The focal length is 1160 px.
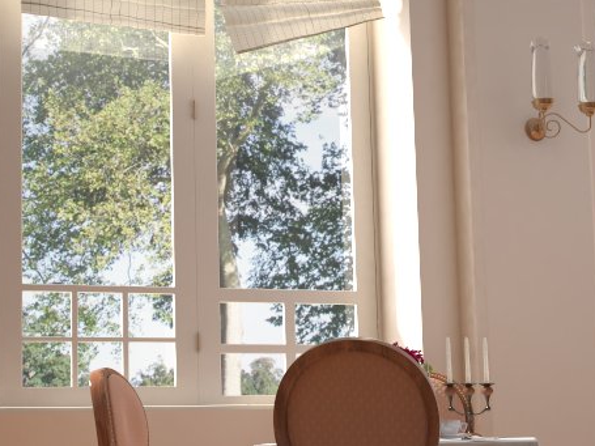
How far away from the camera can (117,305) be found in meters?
4.70

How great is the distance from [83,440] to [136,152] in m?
1.23

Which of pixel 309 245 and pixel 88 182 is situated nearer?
pixel 88 182

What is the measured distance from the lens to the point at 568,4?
17.0ft

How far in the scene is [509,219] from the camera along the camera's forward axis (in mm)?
4893

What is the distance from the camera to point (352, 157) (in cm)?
523

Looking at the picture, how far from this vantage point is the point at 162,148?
4.89 metres

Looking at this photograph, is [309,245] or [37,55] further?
[309,245]

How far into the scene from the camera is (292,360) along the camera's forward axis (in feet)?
16.2

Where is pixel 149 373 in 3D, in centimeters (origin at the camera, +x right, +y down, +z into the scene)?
(-61, 62, 470)

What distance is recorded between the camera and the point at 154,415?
4.52 m

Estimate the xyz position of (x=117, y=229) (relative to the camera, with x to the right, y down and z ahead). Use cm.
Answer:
(-75, 3, 475)

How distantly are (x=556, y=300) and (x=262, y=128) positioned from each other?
1438 mm

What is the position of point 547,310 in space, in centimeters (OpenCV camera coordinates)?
(103, 37, 489)

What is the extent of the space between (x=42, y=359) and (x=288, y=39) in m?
1.69

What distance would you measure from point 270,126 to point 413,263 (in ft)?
2.85

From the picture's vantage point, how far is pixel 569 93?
5.12m

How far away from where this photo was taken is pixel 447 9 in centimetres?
512

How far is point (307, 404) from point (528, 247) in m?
2.41

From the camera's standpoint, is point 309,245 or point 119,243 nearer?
point 119,243

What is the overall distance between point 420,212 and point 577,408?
1035 mm
